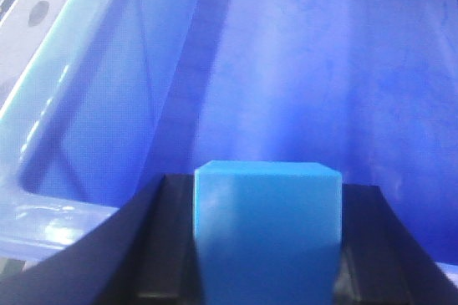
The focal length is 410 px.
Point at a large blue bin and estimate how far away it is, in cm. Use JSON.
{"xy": [372, 59], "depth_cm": 44.0}
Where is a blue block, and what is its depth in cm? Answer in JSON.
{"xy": [268, 216], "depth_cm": 9.5}
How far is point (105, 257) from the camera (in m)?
0.075
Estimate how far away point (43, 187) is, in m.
0.156
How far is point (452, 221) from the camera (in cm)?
35.6
